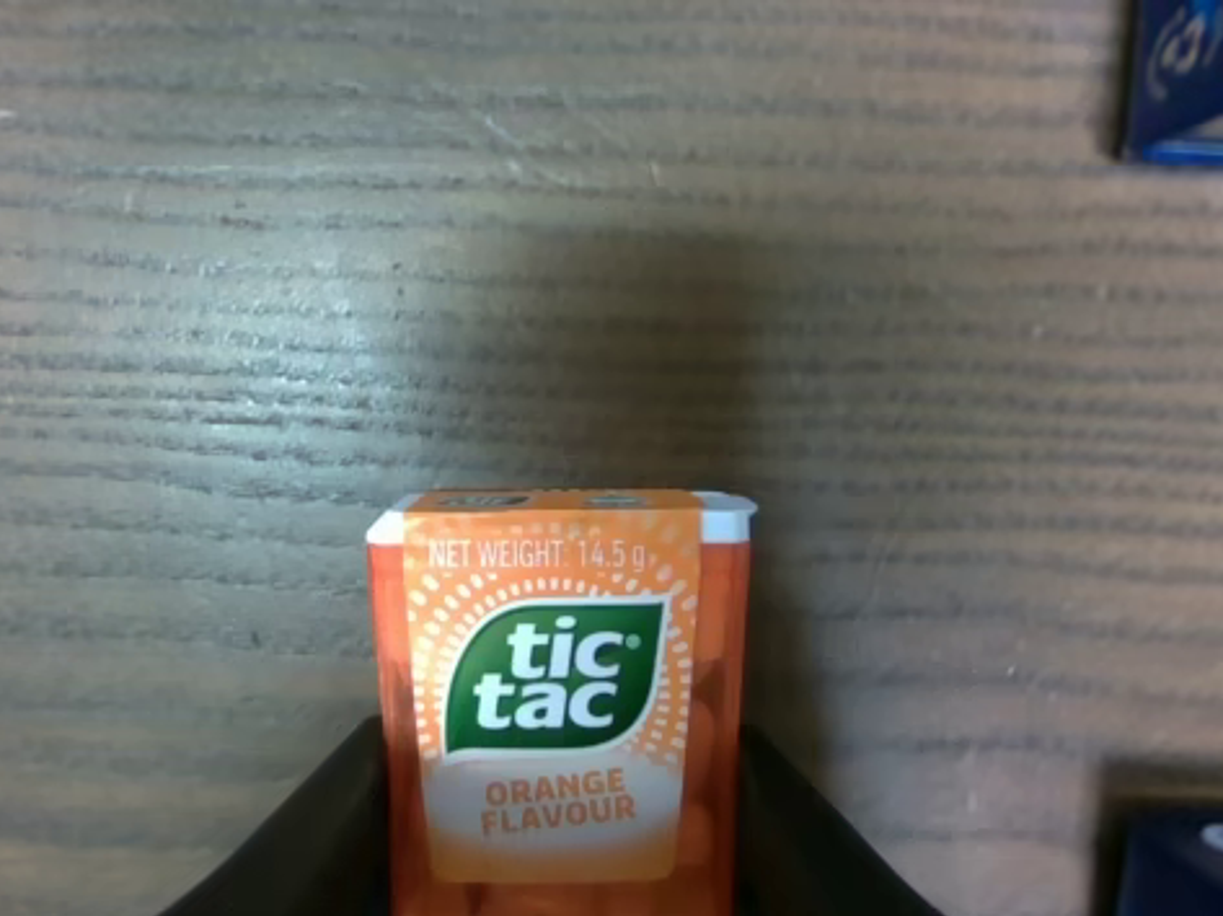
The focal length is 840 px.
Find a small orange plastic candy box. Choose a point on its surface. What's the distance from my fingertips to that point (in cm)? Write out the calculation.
Where the fingertips would meet: at (548, 778), depth ≈ 9.6 cm
Small orange plastic candy box: at (559, 596), depth ≈ 7.3 cm
Forward = object depth - fingertip depth = 7.3 - 9.6 = -2.3 cm
Right of the fingertips ≈ 0.1 cm
Down from the fingertips ≈ -2.5 cm
Straight-line distance = √(forward² + right² + down²) = √((-2.3)² + 0.1² + (-2.5)²) = 3.4 cm
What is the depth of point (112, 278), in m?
0.094
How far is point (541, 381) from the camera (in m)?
0.096
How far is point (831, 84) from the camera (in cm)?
9.4
